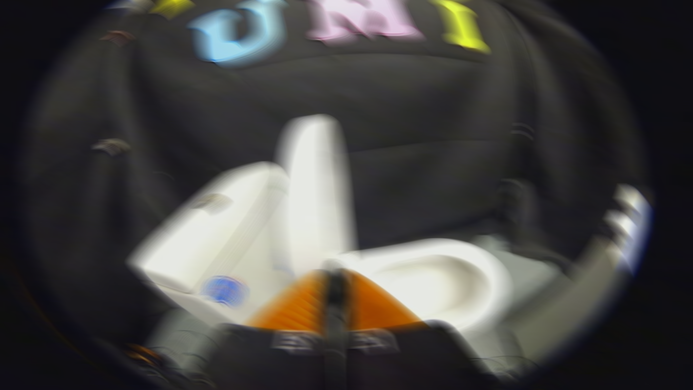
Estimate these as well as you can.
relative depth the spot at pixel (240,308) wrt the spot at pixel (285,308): 12.4 cm
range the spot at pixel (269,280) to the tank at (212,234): 14.7 cm
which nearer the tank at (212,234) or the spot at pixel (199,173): the tank at (212,234)
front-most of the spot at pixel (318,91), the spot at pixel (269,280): the spot at pixel (269,280)
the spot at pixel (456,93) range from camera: 64.2 cm
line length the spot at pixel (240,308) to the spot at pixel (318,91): 67.2 cm
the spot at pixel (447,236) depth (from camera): 98.2 cm
